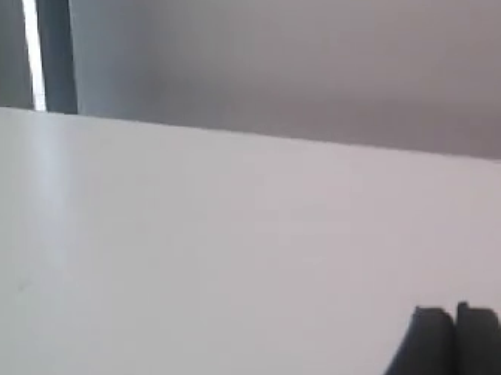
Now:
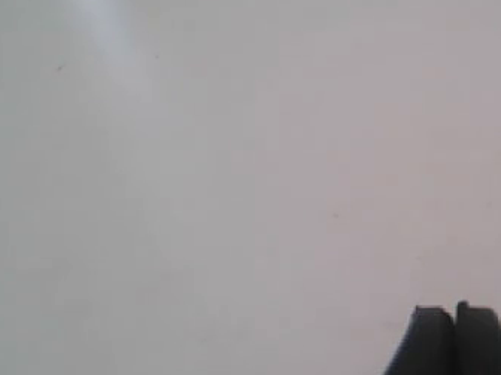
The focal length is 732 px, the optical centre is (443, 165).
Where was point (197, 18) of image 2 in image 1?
[160, 260]
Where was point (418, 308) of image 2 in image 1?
on the gripper
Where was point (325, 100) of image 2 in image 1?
[268, 372]
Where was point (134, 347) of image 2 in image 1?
out of view
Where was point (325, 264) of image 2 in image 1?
out of view
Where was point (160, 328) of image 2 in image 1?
out of view
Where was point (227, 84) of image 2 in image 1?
[175, 336]
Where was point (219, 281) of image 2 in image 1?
out of view
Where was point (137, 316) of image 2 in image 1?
out of view
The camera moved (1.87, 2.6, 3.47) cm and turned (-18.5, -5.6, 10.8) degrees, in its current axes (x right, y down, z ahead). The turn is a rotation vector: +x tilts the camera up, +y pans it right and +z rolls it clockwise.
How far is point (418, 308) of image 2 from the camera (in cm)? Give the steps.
Match in image 1: it moves with the camera, so can't triangulate
Estimated depth ~ 27.8 cm
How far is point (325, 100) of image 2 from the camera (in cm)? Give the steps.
Match in image 1: (268, 372)
Lens distortion: small
With the camera's turn undone = (268, 372) rotated by (18.5, 5.6, -10.8) degrees = (366, 151)
Disparity in y = 151 - 100 = 51 px
Pixels from centre = 151 - 165 = -14 px
Depth = (focal length * move down - pixels from centre * move ahead) / disparity = (732 * 2.6 - (-14) * 3.47) / 51 = (1903.2 - (-48.58)) / 51 = 1951.78 / 51 = 38.3 cm
